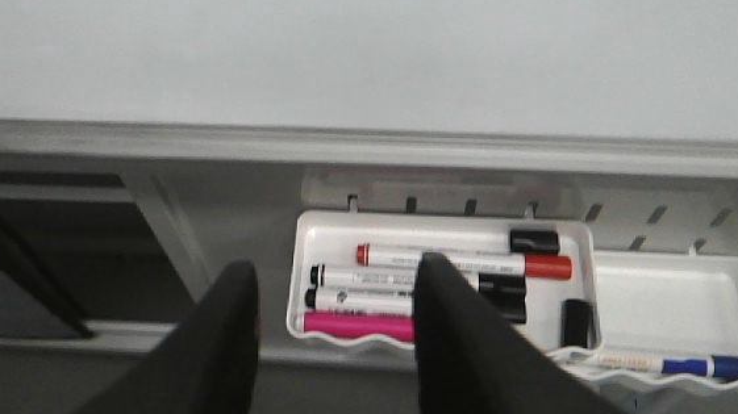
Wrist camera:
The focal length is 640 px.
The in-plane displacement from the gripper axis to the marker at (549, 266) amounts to 5.5 in to the right and 6.5 in down.
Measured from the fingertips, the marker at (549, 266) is 13.6 in away.
